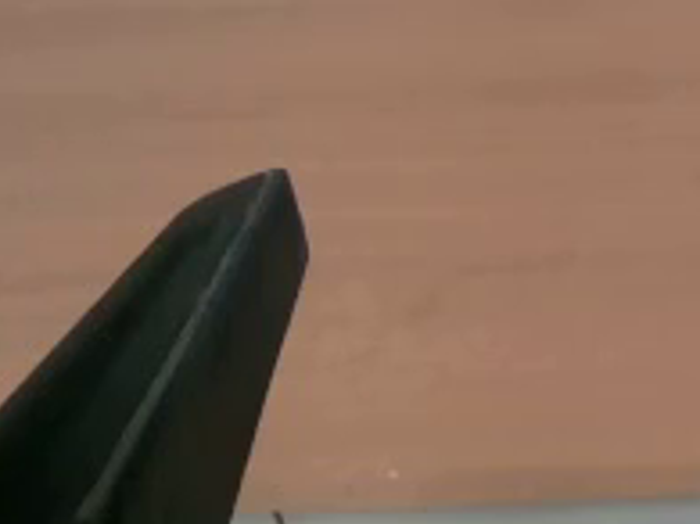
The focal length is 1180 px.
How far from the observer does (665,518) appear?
38.8 centimetres

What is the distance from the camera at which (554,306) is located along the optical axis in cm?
45.0

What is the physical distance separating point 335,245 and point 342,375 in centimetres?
7.7

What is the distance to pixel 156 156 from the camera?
58.4 cm

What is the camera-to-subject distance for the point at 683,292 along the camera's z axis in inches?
17.47

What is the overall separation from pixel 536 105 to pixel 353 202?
4.26 inches

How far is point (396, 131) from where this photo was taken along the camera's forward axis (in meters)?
0.570

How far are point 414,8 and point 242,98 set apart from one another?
0.395 ft

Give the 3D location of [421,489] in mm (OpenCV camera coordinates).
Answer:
(24, 76, 395)

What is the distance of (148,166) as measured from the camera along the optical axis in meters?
0.576

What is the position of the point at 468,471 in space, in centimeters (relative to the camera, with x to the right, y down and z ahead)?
(4.0, 7.1, 39.4)

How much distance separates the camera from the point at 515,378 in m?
0.423

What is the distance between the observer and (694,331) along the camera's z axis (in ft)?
1.393

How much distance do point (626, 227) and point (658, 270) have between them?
3.1cm

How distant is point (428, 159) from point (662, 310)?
0.150 metres

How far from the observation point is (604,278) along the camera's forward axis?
1.502ft

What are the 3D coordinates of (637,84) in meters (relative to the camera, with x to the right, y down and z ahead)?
(0.141, -0.088, 0.570)
